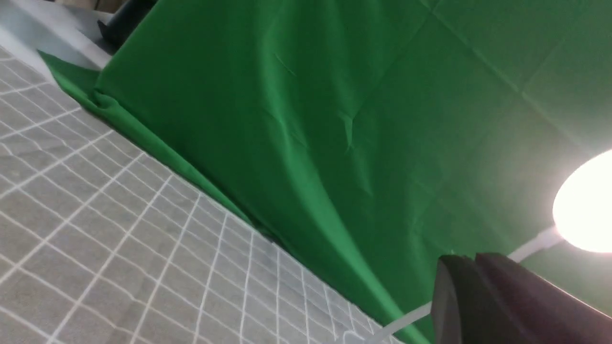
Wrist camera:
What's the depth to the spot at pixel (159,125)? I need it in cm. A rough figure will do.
The distance from the camera to the spot at pixel (159,125) is 62 centimeters.
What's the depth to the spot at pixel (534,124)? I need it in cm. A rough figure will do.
The distance from the camera to the spot at pixel (534,124) is 63 centimeters.
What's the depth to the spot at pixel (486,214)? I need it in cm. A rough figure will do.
The distance from the camera to the spot at pixel (486,214) is 67 centimeters.
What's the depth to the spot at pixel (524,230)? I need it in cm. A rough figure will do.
The distance from the camera to the spot at pixel (524,230) is 67 centimeters.
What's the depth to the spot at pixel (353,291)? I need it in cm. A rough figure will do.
The distance from the camera to the spot at pixel (353,291) is 70 centimeters.
